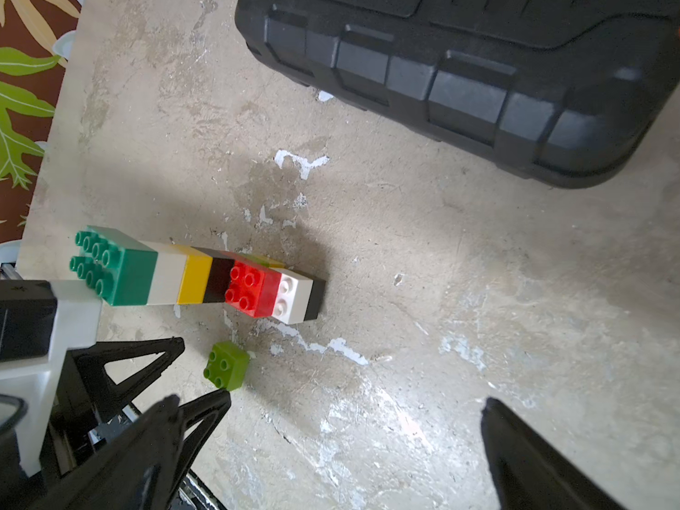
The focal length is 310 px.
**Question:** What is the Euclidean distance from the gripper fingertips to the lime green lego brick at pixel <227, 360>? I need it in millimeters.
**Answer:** 213 mm.

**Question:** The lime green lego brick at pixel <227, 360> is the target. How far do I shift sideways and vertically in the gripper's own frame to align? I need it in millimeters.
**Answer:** Left: 90 mm, down: 128 mm.

